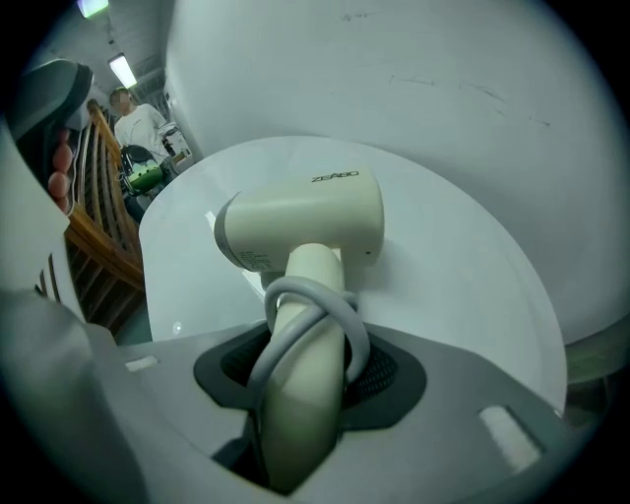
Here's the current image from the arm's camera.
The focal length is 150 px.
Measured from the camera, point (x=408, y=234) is 15 cm away.
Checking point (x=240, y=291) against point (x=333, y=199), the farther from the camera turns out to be point (x=240, y=291).
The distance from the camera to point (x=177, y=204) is 29 cm.
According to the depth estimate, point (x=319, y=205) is 10 cm from the camera.
